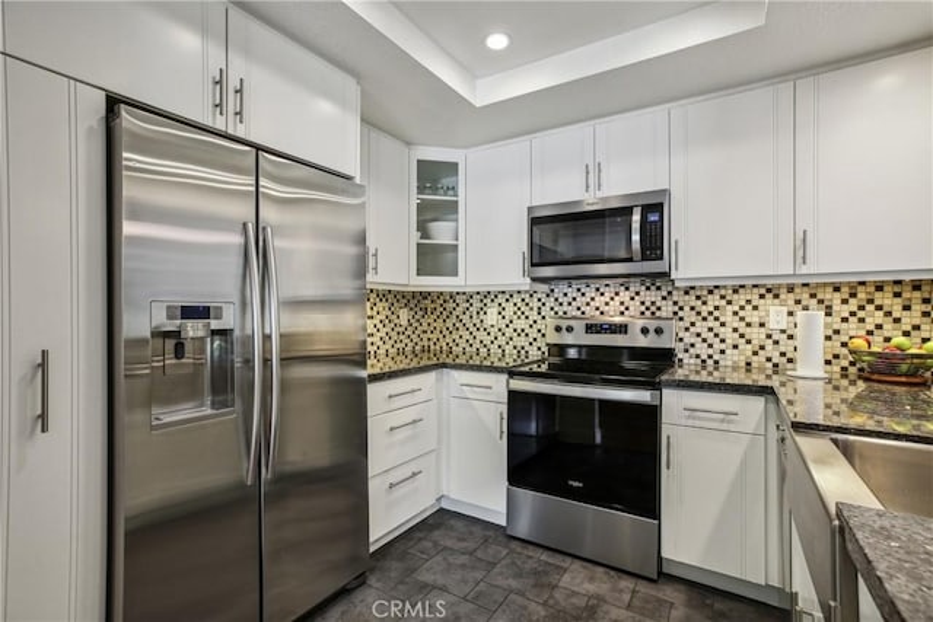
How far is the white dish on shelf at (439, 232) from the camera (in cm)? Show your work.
Endpoints: (426, 230), (457, 230)
Physical size ≈ 19.6 cm
Size in pixels = 457 − 426 = 31 px
Focal length ≈ 450 px
Distance = focal length × physical size ÷ size in pixels = 450 × 19.6 ÷ 31 = 284.5 cm
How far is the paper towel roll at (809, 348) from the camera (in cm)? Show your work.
Endpoints: (812, 310), (809, 378)
Physical size ≈ 29.4 cm
Size in pixels = √((812 − 809)² + (378 − 310)²) = 68 px
Distance = focal length × physical size ÷ size in pixels = 450 × 29.4 ÷ 68 = 194.6 cm
